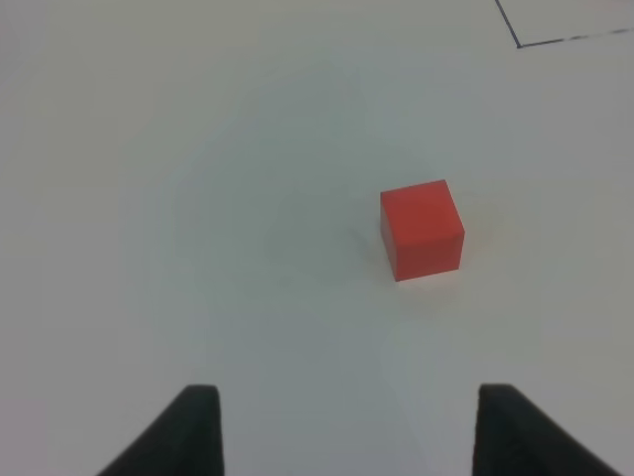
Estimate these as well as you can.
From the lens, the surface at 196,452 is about 0.10 m away.
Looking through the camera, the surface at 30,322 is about 0.39 m away.
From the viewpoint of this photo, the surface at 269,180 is 0.44 m away.
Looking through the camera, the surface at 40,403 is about 0.36 m away.
